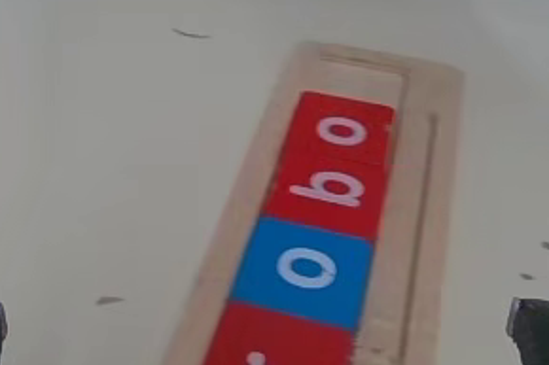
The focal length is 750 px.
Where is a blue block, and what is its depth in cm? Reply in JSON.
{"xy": [305, 273], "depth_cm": 17.5}
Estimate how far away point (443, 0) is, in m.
0.28
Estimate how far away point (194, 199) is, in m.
0.21
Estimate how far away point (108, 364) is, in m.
0.17
